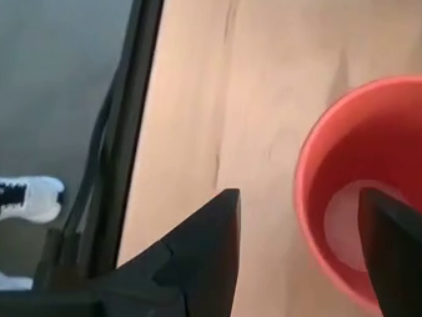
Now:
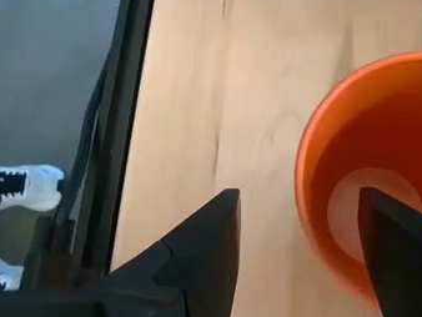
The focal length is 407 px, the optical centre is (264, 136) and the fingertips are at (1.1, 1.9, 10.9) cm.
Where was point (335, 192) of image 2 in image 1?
[331, 204]
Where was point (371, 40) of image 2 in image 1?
[365, 64]
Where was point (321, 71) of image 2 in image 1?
[318, 91]
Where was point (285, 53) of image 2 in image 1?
[283, 74]
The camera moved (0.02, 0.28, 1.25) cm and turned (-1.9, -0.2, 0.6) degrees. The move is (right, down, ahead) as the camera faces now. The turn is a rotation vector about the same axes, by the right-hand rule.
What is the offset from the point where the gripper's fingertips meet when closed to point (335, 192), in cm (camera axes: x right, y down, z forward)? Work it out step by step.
In image 1: (331, 204)
Lens distortion: small
Corrected for the turn = (331, 204) rotated by (1.9, 0.2, -0.6) degrees = (333, 190)
Shift in x = 333 − 335 = -2 px, too small to triangulate
Depth by eye ≈ 21.0 cm
Right of the camera = (x − centre x) × depth / focal length = (335 − 264) × 21.0 / 407 = 3.7 cm
Down from the camera = (y − centre y) × depth / focal length = (192 − 136) × 21.0 / 407 = 2.9 cm
Offset = (right, down, depth) − fingertips = (3.7, 2.9, 21.0) − (1.1, 1.9, 10.9) = (2.6, 1.0, 10.1) cm
If I closed now, would that point be between the fingertips? no
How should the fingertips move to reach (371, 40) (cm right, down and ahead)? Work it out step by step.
In image 1: (365, 64)
Lens distortion: small
Corrected for the turn = (365, 64) rotated by (1.9, 0.2, -0.6) degrees = (366, 49)
Shift in y = 49 − 40 = 9 px, too small to triangulate
Depth by eye ≈ 24.2 cm
Right of the camera = (x − centre x) × depth / focal length = (371 − 264) × 24.2 / 407 = 6.4 cm
Down from the camera = (y − centre y) × depth / focal length = (40 − 136) × 24.2 / 407 = -5.7 cm
Offset = (right, down, depth) − fingertips = (6.4, -5.7, 24.2) − (1.1, 1.9, 10.9) = (5.3, -7.6, 13.3) cm
If I closed now, would that point be between the fingertips? no
